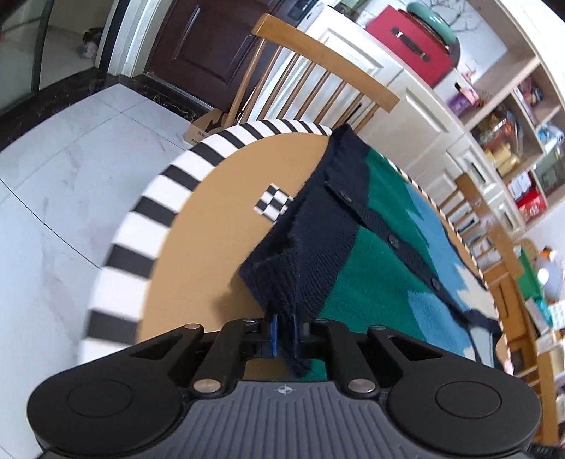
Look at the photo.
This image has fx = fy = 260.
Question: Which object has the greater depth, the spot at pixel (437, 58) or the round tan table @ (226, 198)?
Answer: The spot at pixel (437, 58).

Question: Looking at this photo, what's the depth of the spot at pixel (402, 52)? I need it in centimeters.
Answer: 84.0 cm.

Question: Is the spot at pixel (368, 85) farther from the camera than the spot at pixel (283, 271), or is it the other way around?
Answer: The spot at pixel (368, 85).

